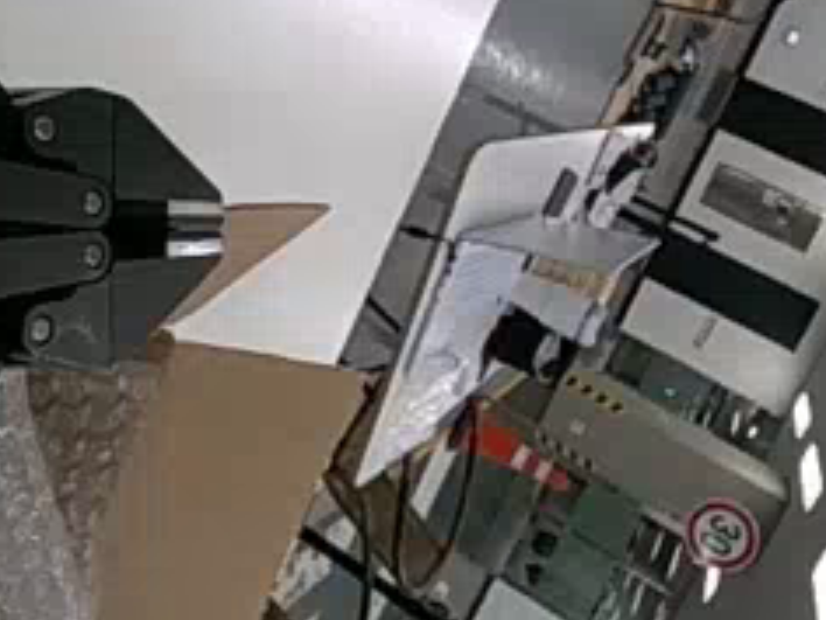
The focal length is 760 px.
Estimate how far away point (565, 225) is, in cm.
134.1
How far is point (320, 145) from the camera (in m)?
0.479
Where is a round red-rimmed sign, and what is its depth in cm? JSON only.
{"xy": [722, 534], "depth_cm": 468.9}
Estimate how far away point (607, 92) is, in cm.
435.7
